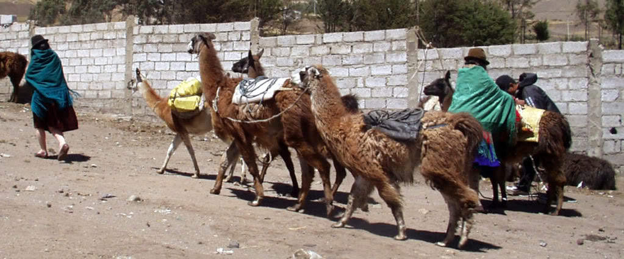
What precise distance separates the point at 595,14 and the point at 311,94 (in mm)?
35990

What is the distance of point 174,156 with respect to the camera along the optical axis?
12.4 m

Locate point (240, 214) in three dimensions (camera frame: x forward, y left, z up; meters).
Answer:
(7.84, 0.83, -0.97)

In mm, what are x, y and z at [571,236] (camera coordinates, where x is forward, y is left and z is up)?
(7902, -2996, -1237)

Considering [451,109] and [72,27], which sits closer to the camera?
[451,109]

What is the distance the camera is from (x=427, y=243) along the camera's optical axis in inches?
273

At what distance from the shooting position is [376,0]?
3080cm

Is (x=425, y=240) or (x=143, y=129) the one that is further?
(x=143, y=129)

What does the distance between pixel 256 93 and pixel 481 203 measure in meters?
3.73

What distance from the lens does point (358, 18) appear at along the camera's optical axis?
3094 cm

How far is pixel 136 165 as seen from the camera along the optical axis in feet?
36.2

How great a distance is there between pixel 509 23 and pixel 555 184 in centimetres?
2254

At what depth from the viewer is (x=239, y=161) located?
1199 centimetres

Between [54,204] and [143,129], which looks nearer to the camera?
[54,204]

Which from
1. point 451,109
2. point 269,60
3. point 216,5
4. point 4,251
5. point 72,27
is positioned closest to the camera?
point 4,251

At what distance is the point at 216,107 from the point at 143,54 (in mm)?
8327

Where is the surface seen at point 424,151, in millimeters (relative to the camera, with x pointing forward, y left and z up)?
(6582, -1080, -214)

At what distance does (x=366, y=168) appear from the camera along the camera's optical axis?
679 centimetres

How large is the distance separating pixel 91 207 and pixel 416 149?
3.52 m

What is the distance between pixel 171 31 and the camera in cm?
1625

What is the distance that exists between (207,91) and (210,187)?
1.37m

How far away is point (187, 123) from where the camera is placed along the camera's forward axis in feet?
34.5

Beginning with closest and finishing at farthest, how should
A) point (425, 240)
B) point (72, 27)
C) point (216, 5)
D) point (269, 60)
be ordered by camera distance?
point (425, 240) < point (269, 60) < point (72, 27) < point (216, 5)
